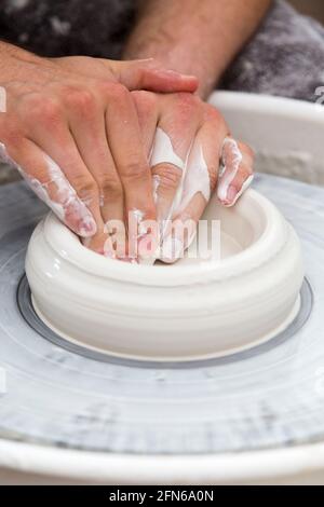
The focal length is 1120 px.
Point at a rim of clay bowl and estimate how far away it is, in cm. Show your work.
Location: (177, 273)
Opposite edges: (54, 251), (285, 241)
Size in pixels = sqrt((285 - 54)**2 + (251 - 241)**2) = 231 px
Physical size ~ 17.5 cm
Depth = focal length * physical size / size in pixels = 1120 * 17.5 / 231 = 84.8 cm
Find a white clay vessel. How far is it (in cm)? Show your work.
Location: (173, 291)
Opposite edges: (35, 300), (302, 276)
Size in pixels = sqrt((302 - 35)**2 + (300 - 276)**2) = 268 px
Physical size ~ 20.0 cm
Depth = focal length * physical size / size in pixels = 1120 * 20.0 / 268 = 83.6 cm
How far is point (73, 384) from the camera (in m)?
0.804
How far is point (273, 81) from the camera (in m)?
1.218
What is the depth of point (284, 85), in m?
1.211
